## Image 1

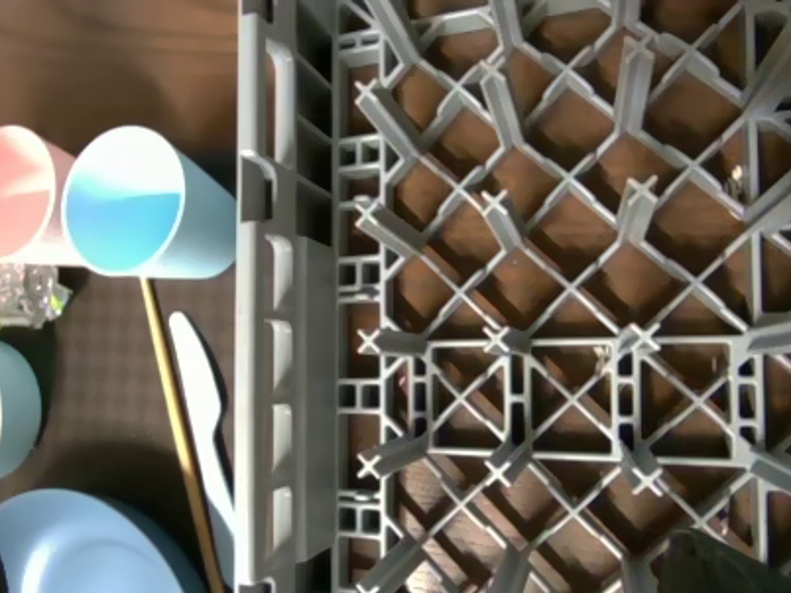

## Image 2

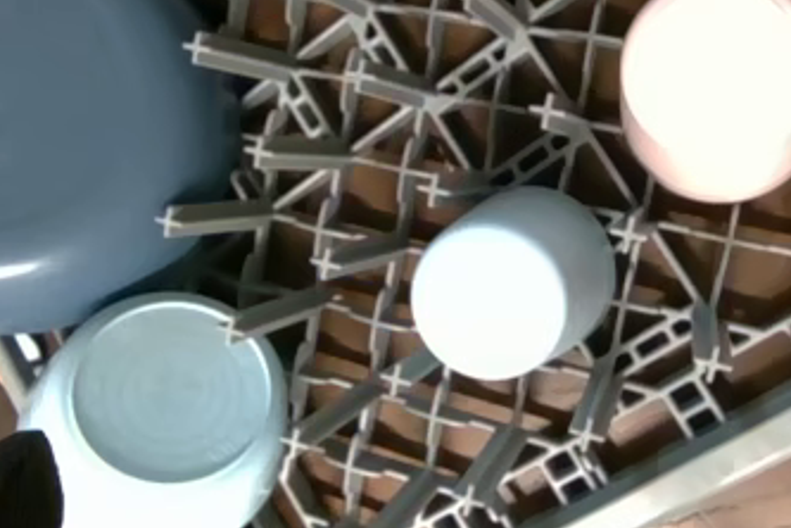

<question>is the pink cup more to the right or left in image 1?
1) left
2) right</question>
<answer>1) left</answer>
